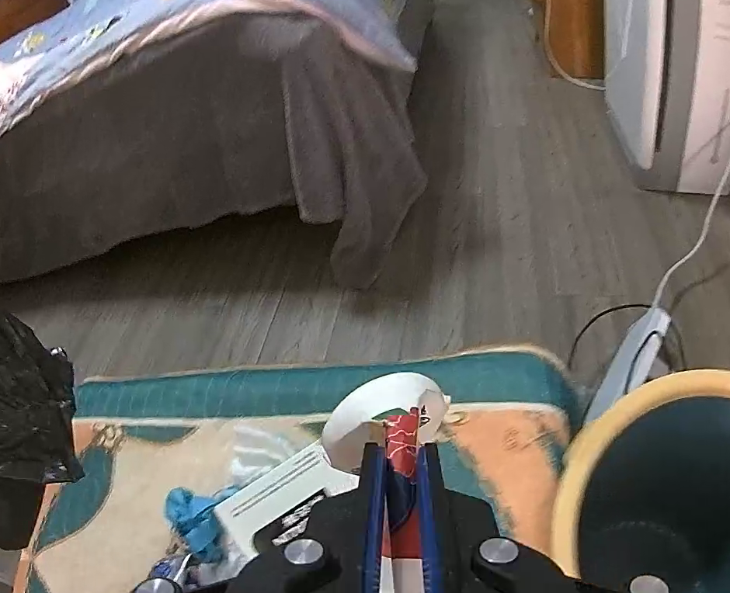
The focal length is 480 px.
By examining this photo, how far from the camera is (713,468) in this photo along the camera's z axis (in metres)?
0.33

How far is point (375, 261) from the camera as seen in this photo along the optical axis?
85.3cm

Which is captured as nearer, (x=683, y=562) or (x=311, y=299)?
(x=683, y=562)

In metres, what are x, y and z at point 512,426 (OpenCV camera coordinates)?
(0.113, 0.099, 0.343)

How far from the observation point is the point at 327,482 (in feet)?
1.01

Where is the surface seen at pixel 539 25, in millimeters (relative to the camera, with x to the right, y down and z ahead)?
(603, -1005, 1448)

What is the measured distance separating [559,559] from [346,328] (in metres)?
0.57

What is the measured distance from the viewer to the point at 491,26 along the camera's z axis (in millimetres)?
1872

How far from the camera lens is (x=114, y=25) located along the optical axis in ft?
2.50

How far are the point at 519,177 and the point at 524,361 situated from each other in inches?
27.67

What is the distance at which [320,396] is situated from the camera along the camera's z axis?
0.40m

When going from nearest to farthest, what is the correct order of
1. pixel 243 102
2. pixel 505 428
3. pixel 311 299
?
pixel 505 428 → pixel 243 102 → pixel 311 299

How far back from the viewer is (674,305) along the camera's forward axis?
0.66 metres

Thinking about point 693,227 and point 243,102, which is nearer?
point 243,102

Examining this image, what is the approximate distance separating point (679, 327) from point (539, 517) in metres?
0.52

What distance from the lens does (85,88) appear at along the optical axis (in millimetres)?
726

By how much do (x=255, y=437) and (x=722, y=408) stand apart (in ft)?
1.21

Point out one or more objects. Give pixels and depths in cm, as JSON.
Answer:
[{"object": "mat", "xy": [501, 444], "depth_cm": 33.5}, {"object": "bin", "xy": [710, 529], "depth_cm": 36.2}]
